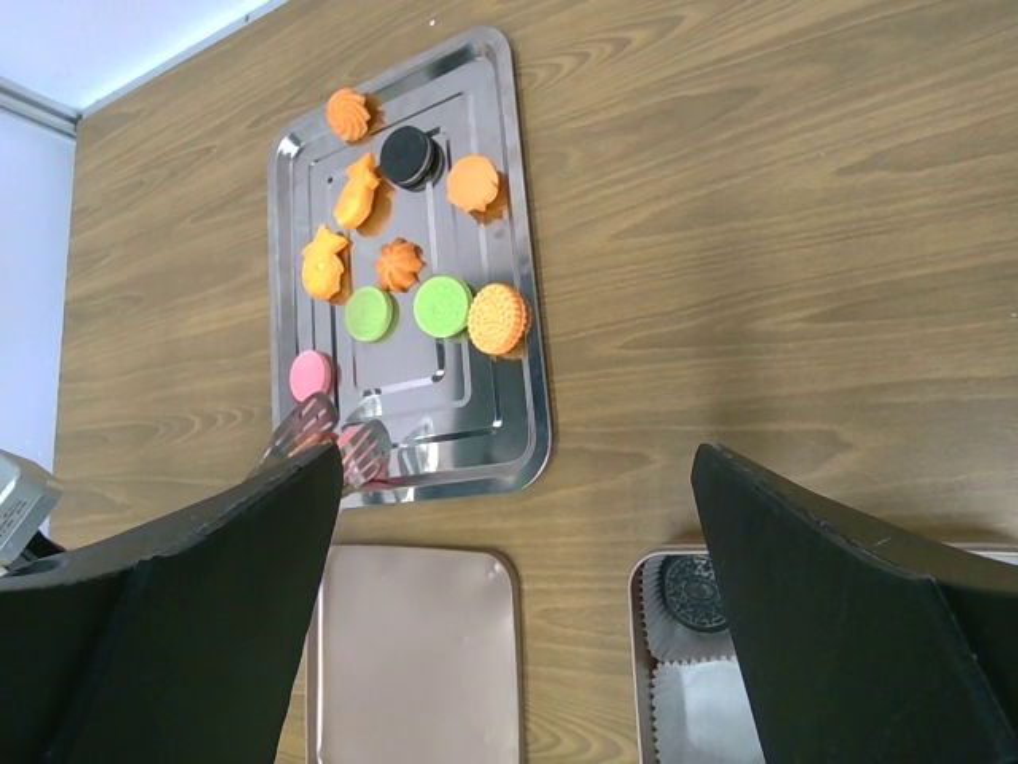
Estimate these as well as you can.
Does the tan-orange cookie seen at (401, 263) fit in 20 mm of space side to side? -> no
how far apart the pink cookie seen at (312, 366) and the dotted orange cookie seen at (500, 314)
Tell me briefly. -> Best guess: 189 mm.
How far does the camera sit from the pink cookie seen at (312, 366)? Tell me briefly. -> Its depth is about 516 mm.
